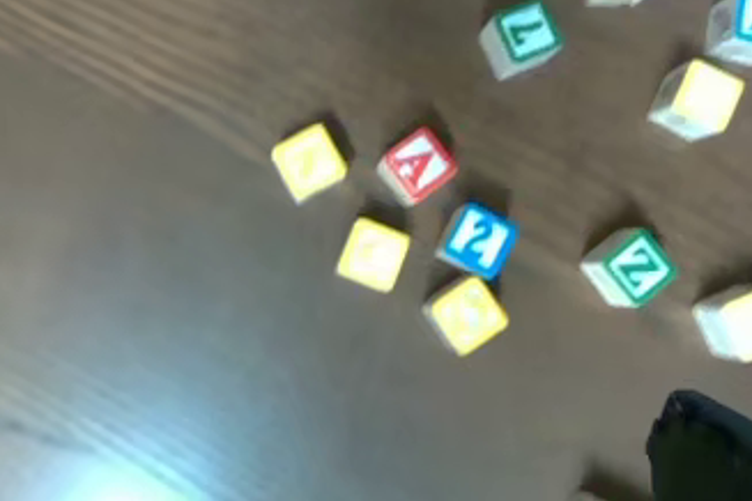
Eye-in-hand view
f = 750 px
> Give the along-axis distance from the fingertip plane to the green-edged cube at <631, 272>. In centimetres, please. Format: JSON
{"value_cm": 25.0}
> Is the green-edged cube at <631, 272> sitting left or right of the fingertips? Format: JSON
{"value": "right"}
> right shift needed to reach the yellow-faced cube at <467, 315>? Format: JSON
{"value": true}
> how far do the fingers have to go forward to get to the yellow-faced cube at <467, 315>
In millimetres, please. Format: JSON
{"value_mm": 238}
